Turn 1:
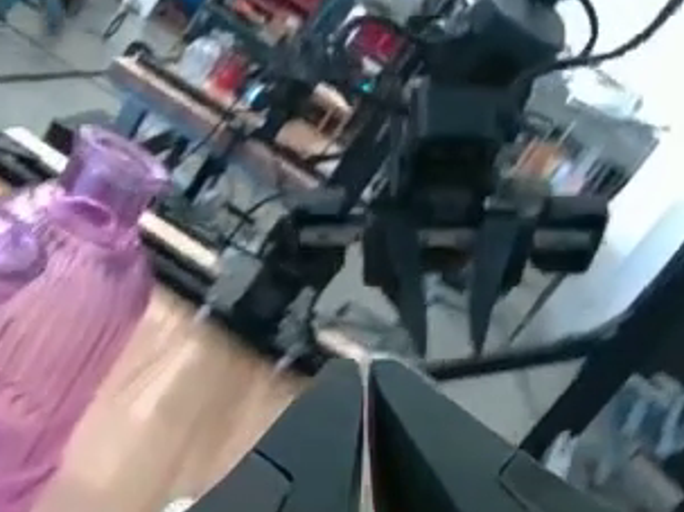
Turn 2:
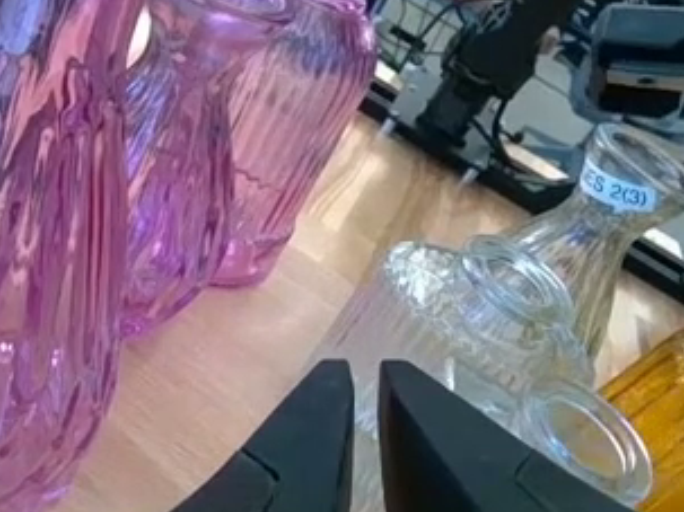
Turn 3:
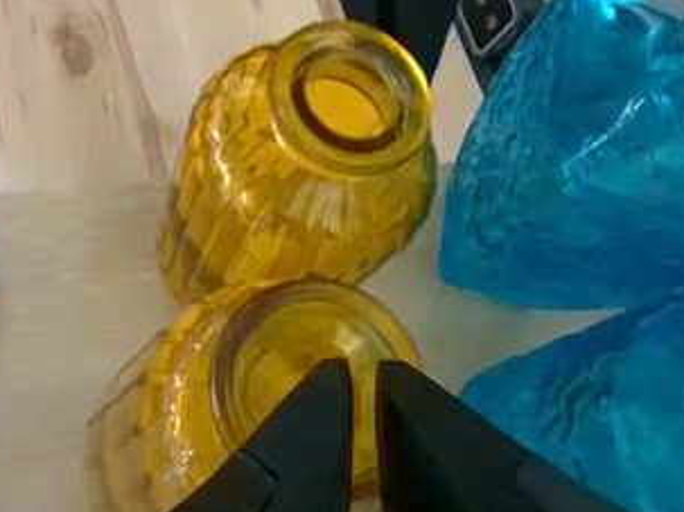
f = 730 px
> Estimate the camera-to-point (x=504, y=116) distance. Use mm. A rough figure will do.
approximately 212 mm
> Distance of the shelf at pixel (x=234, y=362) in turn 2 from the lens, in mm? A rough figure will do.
approximately 239 mm
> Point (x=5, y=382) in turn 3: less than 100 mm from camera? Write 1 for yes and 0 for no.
0
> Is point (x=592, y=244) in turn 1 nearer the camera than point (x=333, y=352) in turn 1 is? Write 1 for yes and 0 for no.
1
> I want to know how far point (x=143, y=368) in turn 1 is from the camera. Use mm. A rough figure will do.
approximately 657 mm
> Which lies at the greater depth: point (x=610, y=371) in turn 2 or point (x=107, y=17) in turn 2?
point (x=610, y=371) in turn 2
